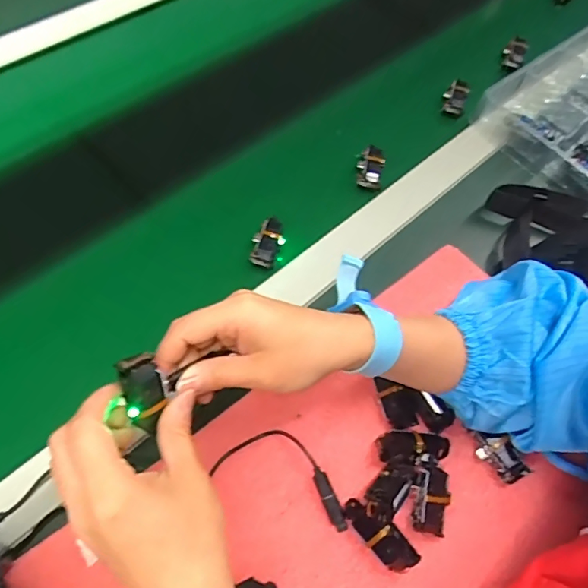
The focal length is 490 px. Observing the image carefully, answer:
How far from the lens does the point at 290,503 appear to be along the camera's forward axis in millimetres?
352

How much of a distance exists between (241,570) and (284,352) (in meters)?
0.156

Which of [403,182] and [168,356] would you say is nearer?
[168,356]

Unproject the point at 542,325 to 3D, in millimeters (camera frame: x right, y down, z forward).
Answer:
(179, 23, 353)

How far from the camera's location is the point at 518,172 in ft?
1.832

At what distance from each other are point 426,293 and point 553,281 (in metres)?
0.112

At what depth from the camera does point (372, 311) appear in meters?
0.326

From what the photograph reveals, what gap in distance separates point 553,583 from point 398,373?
0.143 metres

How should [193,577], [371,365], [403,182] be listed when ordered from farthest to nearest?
[403,182]
[371,365]
[193,577]

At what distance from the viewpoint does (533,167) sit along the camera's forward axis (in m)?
0.573

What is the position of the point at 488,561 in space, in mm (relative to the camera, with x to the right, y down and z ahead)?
(137, 188, 345)

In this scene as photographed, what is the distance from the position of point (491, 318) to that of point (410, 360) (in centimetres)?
6.4

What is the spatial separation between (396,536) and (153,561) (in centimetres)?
17.9

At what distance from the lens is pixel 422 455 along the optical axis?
35.3 cm

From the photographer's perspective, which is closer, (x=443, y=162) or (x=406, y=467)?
(x=406, y=467)

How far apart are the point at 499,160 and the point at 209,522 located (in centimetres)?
50.0

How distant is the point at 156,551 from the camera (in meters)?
0.224

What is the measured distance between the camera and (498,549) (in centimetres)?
34.9

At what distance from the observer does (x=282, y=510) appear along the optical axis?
34.9 centimetres

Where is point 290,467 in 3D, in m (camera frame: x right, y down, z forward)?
(-0.003, 0.128, 0.362)

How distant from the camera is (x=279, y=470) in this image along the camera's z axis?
36.1cm

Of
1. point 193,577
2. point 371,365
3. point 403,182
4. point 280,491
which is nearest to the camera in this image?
point 193,577

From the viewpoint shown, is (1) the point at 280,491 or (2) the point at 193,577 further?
(1) the point at 280,491
